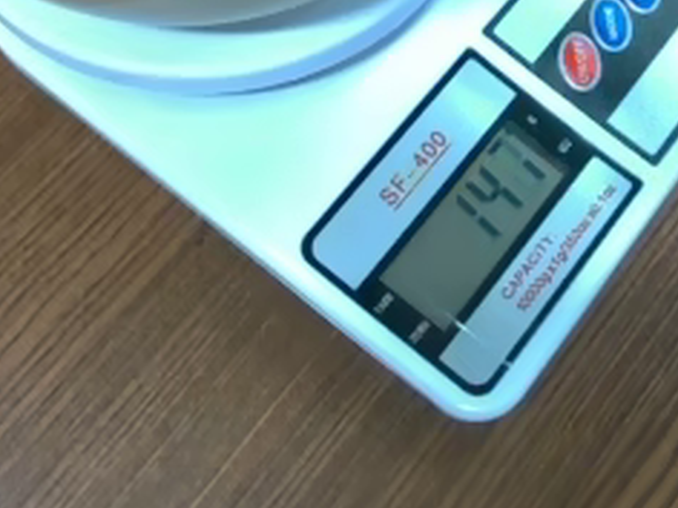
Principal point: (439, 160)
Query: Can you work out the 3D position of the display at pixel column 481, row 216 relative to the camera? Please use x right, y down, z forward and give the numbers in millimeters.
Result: [11, 13, 226]
